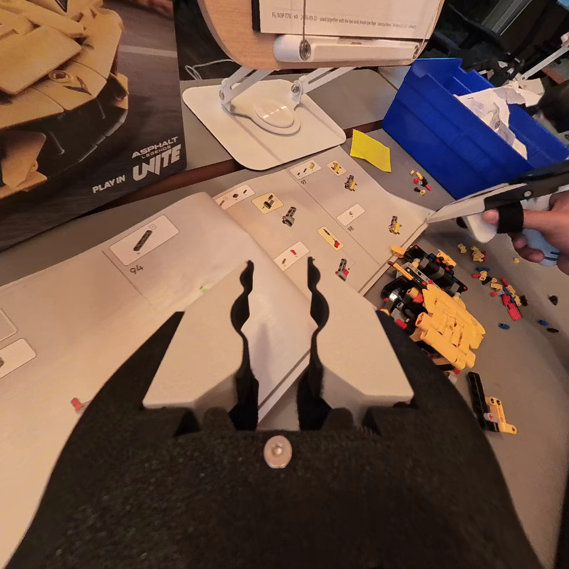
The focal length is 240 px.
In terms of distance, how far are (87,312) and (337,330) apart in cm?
19.6

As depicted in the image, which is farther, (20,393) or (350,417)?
(20,393)

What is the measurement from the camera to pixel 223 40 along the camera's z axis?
0.568 ft

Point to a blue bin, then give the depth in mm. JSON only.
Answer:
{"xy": [463, 136], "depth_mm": 386}

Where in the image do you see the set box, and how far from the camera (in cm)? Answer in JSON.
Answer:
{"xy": [74, 105], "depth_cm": 15.9}

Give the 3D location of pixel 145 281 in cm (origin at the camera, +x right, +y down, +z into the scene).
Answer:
(-11.6, -0.2, 20.2)

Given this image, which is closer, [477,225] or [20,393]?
[20,393]

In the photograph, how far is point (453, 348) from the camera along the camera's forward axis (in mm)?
202

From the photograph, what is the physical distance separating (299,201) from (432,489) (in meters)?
0.302

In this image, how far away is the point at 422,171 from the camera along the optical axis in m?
0.451

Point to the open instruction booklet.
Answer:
(214,276)

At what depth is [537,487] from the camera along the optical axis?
243 millimetres

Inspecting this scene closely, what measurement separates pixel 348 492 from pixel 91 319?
0.210 m

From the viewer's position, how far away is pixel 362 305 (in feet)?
0.319

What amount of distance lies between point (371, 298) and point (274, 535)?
265 mm

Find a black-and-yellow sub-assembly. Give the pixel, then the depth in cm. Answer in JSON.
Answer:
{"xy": [487, 404], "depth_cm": 25.5}

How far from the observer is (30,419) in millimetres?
151

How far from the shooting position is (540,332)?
35.1 centimetres

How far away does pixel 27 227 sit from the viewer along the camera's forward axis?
18.7 cm

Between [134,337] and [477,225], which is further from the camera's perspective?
[477,225]

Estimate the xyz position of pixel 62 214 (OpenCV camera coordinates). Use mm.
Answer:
(-186, -58, 201)
